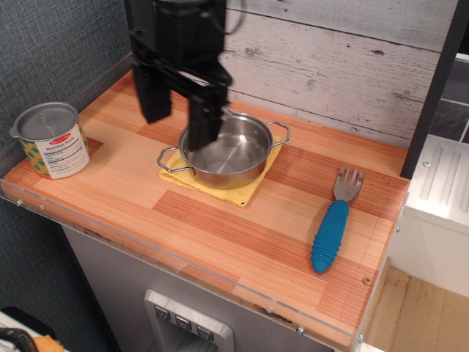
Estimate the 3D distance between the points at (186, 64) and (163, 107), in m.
0.072
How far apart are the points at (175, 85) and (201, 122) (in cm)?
4.0
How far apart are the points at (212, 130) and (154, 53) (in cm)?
7.2
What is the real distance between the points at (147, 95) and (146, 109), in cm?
1.2
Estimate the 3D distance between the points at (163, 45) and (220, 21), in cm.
4.5
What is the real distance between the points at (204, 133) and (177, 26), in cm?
8.2
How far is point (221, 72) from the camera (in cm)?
31.1
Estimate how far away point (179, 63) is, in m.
0.313
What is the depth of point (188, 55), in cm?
31.5
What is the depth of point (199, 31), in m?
0.311
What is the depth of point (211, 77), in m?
0.304
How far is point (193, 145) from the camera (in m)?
0.338
